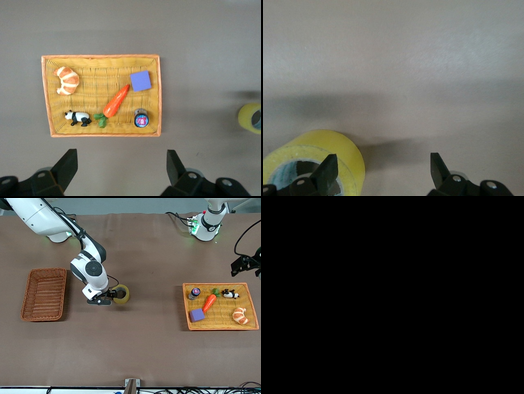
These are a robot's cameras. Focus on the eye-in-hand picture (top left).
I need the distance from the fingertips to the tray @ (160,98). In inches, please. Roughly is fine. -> 15 in.
